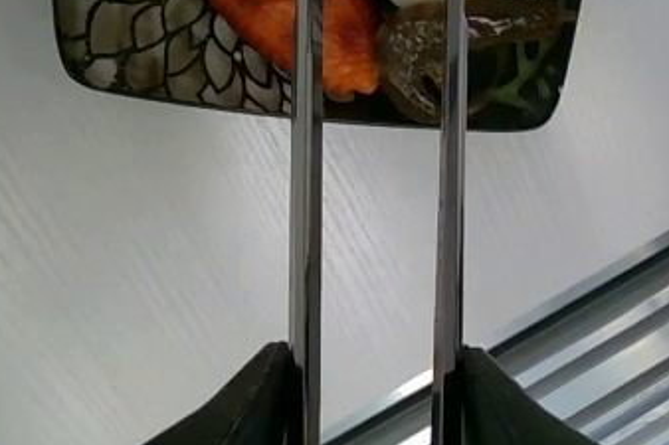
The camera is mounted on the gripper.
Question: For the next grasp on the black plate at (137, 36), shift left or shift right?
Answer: left

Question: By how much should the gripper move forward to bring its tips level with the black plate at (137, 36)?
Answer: 15.1 centimeters

